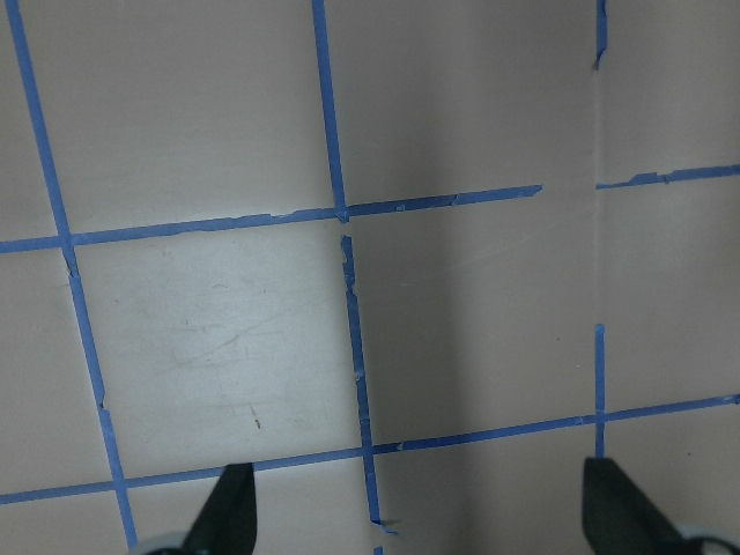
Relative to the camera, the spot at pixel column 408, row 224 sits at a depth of 19.4 in.
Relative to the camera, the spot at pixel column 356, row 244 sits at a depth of 19.3 in.
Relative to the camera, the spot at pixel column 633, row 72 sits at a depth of 19.0 in.
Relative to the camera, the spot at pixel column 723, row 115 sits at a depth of 19.7 in.
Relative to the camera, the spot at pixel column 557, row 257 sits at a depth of 20.2 in.
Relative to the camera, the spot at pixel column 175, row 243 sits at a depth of 18.7 in.
